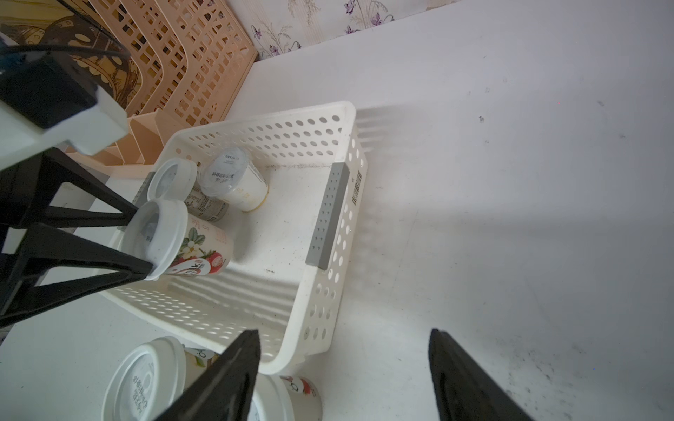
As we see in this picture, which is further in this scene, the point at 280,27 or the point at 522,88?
the point at 280,27

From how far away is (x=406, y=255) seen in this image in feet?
0.733

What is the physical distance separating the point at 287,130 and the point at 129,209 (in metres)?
0.177

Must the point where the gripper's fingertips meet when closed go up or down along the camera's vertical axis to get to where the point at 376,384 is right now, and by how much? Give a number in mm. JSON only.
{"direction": "down", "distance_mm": 81}

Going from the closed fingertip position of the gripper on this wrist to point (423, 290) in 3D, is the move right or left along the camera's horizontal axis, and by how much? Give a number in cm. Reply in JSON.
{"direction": "right", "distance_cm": 7.3}

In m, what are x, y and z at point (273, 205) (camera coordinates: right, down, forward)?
(-0.087, -0.005, 0.319)

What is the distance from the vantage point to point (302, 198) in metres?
0.304

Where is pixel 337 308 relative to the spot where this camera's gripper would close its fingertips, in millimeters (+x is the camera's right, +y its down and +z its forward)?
(-2, 35, 124)

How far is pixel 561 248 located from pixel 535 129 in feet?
0.360

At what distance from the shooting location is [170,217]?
21.9cm

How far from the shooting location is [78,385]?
0.330 metres

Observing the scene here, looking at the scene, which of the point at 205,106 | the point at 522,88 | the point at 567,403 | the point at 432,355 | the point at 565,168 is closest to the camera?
the point at 432,355

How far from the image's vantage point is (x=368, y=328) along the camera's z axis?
210mm

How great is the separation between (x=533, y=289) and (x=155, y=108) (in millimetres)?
605

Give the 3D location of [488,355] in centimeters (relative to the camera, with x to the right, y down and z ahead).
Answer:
(10.8, 9.9, 17.1)

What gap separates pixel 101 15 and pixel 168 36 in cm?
10.9

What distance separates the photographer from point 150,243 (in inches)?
8.37

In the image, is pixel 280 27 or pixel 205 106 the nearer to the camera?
pixel 205 106

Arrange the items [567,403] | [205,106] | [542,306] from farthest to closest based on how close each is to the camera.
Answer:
[205,106] → [542,306] → [567,403]

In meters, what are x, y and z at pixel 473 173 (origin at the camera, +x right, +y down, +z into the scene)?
(0.131, -0.033, 0.231)

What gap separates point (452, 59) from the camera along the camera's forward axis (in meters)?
0.305

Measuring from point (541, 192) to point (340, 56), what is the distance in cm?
36.0

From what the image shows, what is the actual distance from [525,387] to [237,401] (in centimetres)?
18.4

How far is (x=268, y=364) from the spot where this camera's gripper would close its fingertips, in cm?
8.0

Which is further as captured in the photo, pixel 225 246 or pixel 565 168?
pixel 225 246

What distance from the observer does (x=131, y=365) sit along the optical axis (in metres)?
0.204

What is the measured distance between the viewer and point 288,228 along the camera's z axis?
292 mm
